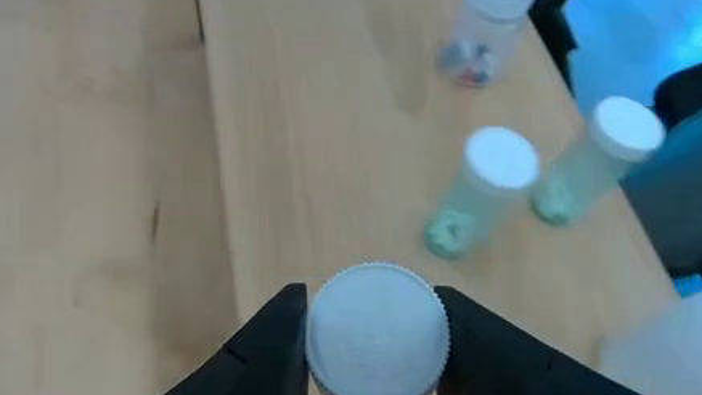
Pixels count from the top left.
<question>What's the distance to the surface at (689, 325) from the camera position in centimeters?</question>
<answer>17.7 cm</answer>
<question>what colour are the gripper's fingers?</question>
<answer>the gripper's fingers are black.</answer>
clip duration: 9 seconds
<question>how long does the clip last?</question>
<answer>9 seconds</answer>
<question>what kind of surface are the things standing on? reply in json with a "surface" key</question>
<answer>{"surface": "light wood"}</answer>
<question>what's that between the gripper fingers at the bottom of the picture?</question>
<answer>it's a container with a round white ribbed lid, seen from above.</answer>
